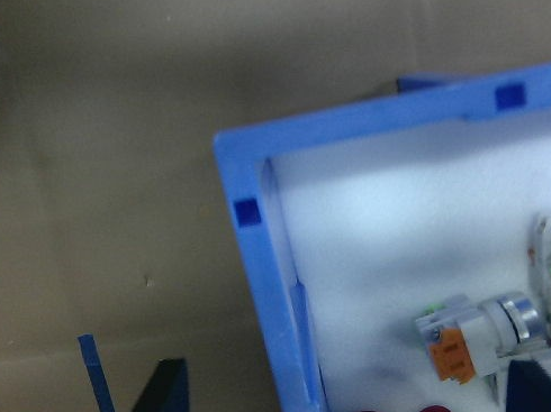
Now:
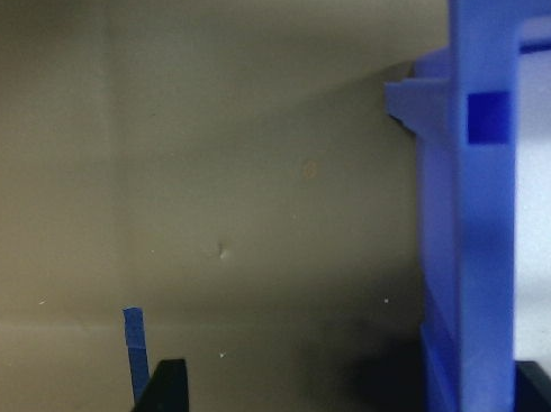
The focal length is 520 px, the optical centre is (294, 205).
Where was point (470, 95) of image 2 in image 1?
[234, 202]
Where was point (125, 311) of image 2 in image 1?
[79, 338]
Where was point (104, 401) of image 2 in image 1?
[75, 411]
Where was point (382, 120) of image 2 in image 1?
hidden
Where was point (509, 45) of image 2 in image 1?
[250, 172]
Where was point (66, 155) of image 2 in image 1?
[11, 226]
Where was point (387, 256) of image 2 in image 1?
hidden
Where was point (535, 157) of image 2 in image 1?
[358, 184]
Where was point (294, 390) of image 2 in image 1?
[222, 377]
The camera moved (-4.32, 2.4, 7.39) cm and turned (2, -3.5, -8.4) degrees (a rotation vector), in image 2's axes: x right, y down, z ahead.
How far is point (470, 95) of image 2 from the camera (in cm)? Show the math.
Match in image 1: (234, 202)
Lens distortion: small
Corrected for the turn = (234, 202) rotated by (-2, 3.5, 8.4) degrees = (266, 214)
Shift in x = 266 - 470 = -204 px
Pixels from centre = 266 - 294 = -28 px
Depth = (focal length × move right - pixels from centre × move ahead) / shift = (520 × (-4.32) - (-28) × 7.39) / (-204) = (-2246.4 - (-206.92)) / (-204) = -2039.48 / (-204) = 10.0 cm
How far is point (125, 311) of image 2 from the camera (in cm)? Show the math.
Match in image 1: (79, 338)
Lens distortion: small
Corrected for the turn = (79, 338) rotated by (-2, 3.5, 8.4) degrees = (96, 324)
Shift in x = 96 - 125 = -29 px
Pixels from centre = 96 - 294 = -198 px
Depth = (focal length × move right - pixels from centre × move ahead) / shift = (520 × (-4.32) - (-198) × 7.39) / (-29) = (-2246.4 - (-1463.22)) / (-29) = -783.18 / (-29) = 27.0 cm
